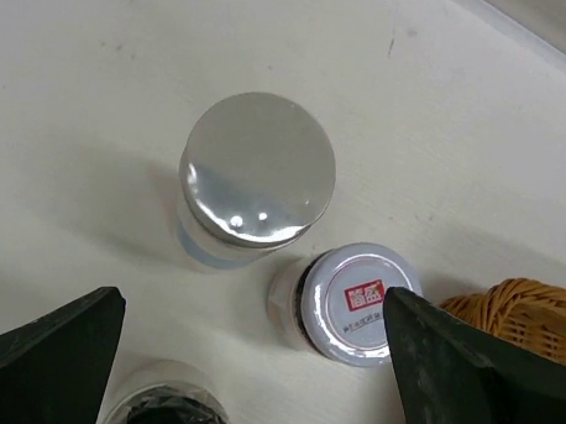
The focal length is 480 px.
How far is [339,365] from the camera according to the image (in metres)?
0.322

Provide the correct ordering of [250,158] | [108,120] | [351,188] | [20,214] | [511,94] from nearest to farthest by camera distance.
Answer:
[250,158], [20,214], [108,120], [351,188], [511,94]

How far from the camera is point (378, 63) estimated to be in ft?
1.222

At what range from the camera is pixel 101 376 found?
0.129 metres

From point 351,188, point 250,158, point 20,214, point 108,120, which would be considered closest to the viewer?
point 250,158

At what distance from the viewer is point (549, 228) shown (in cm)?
38.3

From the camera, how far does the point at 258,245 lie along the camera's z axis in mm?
176

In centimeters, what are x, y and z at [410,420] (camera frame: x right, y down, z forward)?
(3.2, 5.3, 11.9)

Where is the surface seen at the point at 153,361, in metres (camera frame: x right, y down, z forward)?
(-0.081, 0.094, 0.294)

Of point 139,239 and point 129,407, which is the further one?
point 139,239

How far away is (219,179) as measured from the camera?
0.173m

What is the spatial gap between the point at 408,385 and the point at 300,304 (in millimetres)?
125

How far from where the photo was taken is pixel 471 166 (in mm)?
375

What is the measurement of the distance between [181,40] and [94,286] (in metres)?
0.177

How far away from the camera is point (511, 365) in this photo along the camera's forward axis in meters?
0.083

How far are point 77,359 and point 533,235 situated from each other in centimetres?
36.0

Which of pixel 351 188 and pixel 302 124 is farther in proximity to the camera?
pixel 351 188

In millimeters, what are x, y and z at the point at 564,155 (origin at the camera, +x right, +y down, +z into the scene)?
(227, -45, 399)

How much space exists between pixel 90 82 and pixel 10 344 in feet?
0.851

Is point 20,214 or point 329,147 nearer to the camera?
point 329,147

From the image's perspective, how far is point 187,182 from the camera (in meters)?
0.171

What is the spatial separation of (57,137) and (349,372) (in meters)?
0.246

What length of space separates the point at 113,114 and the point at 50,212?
0.248 feet
